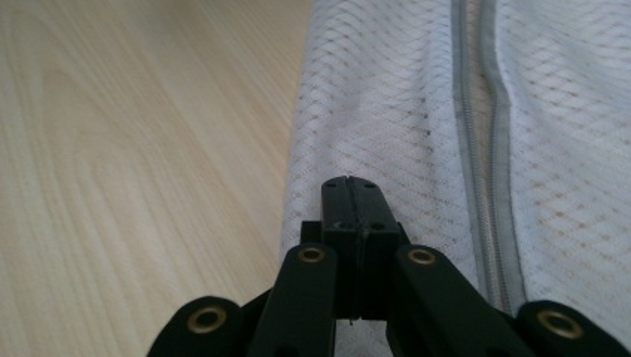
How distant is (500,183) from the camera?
0.112 meters

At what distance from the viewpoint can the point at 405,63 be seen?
13.4 cm

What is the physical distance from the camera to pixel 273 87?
0.440 feet

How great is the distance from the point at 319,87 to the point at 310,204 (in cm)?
5.2

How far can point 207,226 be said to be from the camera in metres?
0.113

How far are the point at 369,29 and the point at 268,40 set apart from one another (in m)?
0.044

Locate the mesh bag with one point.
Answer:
(387, 95)

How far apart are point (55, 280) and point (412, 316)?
116 millimetres

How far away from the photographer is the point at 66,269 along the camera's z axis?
109 mm

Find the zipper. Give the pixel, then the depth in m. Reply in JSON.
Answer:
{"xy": [502, 150], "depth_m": 0.117}

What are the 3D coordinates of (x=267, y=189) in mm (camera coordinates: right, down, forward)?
(-17, 4, 118)

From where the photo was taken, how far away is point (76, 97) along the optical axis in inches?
5.30

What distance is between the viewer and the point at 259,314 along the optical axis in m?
0.064

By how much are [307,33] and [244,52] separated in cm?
2.9

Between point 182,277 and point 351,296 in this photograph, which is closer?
point 351,296

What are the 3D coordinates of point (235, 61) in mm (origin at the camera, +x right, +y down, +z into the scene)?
(-34, -50, 140)

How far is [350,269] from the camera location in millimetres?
74

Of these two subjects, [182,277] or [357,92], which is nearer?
[182,277]

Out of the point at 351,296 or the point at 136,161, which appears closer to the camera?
the point at 351,296
